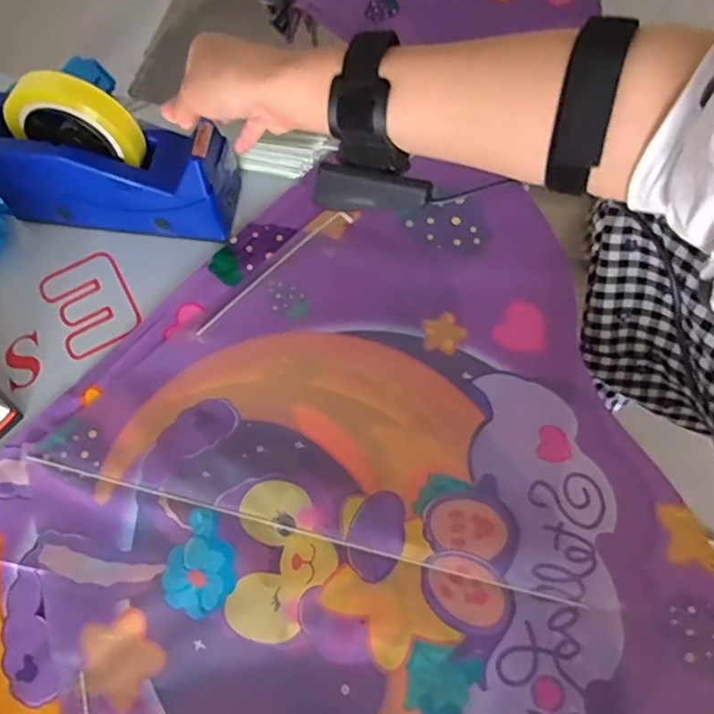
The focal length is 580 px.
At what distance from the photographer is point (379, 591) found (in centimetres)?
41.5

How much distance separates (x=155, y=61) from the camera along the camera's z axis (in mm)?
1196

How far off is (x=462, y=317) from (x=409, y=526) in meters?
0.179

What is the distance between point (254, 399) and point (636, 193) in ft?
0.997

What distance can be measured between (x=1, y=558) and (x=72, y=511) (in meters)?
0.060

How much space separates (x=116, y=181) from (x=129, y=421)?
194 mm

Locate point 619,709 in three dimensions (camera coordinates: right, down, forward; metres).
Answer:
(0.172, 0.232, 0.398)

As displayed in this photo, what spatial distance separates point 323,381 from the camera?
475 mm

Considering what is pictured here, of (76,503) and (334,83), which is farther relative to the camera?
(76,503)

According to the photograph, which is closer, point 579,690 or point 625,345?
point 579,690

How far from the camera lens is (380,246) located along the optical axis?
1.684ft

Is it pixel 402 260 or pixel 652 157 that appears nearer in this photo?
pixel 652 157

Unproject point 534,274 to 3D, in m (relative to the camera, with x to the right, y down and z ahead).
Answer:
(0.150, -0.070, 0.507)

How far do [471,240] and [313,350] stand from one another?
172 mm

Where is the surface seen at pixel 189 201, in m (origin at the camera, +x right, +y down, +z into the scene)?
(-0.137, -0.127, 0.464)

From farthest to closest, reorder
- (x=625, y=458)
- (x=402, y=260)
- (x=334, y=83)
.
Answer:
(x=402, y=260) → (x=625, y=458) → (x=334, y=83)

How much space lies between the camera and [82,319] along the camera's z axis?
492mm

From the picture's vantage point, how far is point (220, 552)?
0.419m

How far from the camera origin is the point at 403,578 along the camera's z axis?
41.8cm

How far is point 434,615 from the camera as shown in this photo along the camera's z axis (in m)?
0.412

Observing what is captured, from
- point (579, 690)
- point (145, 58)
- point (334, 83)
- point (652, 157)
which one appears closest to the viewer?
point (652, 157)

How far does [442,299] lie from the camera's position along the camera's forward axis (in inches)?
19.86

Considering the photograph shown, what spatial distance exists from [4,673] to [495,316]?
1.492 ft
